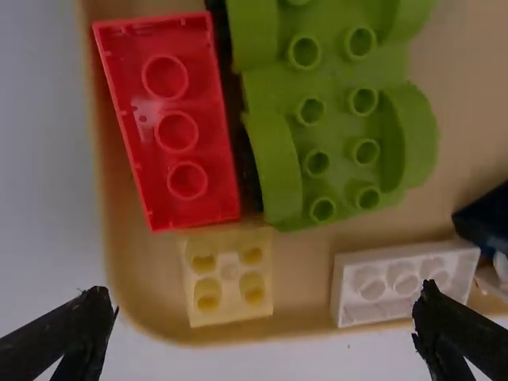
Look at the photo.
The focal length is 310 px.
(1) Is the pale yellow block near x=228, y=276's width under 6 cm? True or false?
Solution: true
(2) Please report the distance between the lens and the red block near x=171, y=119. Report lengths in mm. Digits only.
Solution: 94
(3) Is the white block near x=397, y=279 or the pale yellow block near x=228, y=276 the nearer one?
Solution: pale yellow block
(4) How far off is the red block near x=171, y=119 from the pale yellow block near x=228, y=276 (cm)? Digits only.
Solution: 5.7
